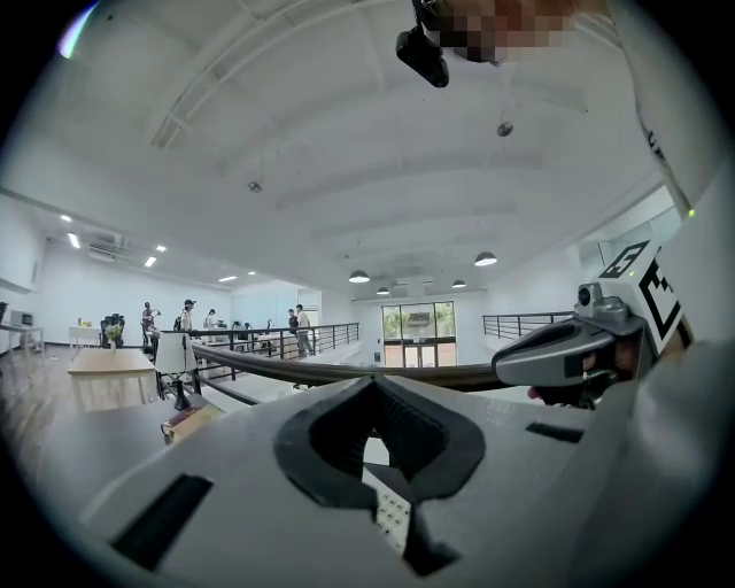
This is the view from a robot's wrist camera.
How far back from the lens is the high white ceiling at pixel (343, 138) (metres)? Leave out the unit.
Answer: 2.10
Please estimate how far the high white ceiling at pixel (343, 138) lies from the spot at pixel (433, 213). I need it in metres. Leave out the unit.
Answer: 2.58
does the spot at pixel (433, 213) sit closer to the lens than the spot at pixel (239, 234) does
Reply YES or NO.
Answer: NO.
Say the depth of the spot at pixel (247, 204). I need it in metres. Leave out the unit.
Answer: 2.81
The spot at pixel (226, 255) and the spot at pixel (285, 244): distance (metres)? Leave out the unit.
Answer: 1.55
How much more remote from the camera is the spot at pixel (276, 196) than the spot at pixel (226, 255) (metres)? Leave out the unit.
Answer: 0.58
